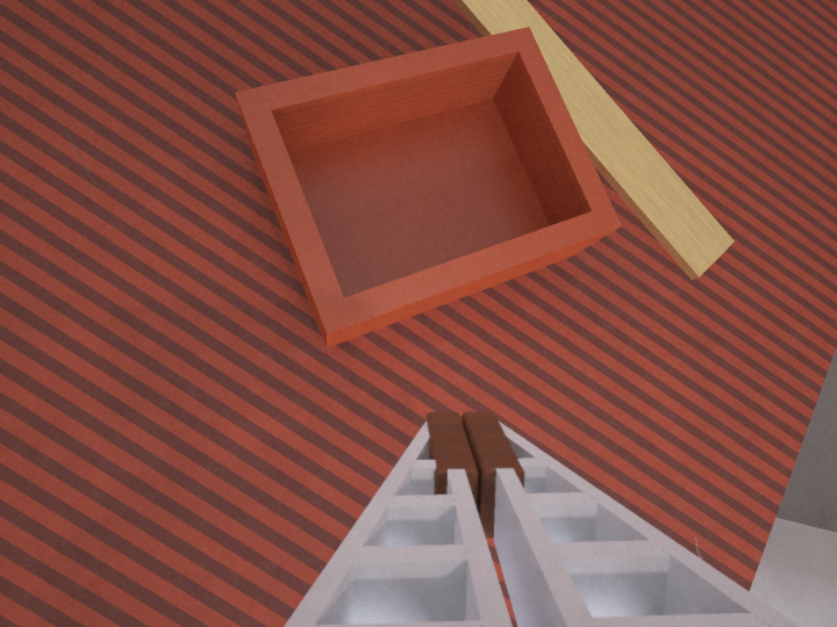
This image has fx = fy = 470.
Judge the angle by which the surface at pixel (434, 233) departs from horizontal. 0 deg
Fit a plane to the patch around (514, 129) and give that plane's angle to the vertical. 1 deg
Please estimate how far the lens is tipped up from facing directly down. 15 deg
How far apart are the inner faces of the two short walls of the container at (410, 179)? 9.5 centimetres
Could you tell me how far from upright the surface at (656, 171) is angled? 90 deg
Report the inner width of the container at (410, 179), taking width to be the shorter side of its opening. 6.7 centimetres
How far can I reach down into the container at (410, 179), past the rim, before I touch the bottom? 2.9 centimetres
